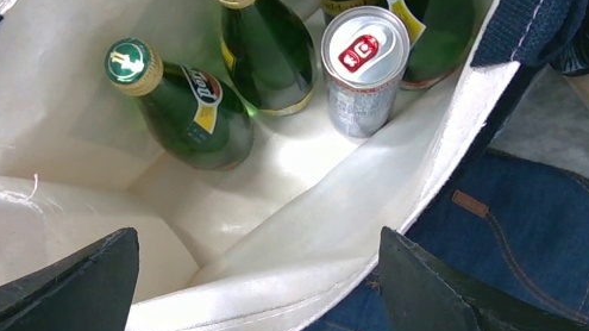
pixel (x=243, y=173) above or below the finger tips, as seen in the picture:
Above
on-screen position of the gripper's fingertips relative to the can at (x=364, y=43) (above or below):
Below
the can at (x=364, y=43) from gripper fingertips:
174 mm
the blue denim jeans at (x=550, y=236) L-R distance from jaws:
Right: 210 mm
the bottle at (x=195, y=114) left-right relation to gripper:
Left
